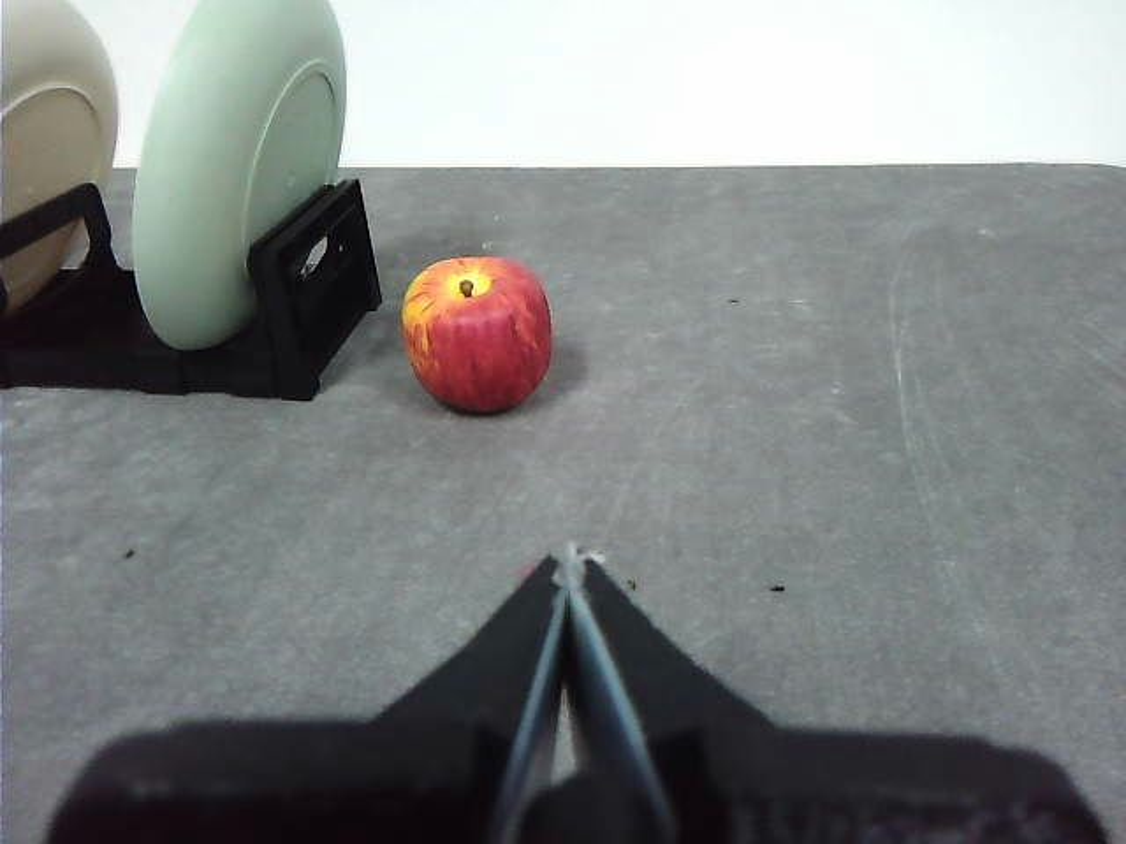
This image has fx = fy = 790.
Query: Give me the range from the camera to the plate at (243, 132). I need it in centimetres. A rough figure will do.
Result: 33 centimetres
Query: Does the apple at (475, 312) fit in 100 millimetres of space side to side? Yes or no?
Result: yes
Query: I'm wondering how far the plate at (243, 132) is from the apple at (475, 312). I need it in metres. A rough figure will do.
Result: 0.12 metres
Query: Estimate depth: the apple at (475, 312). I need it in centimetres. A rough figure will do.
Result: 35 centimetres
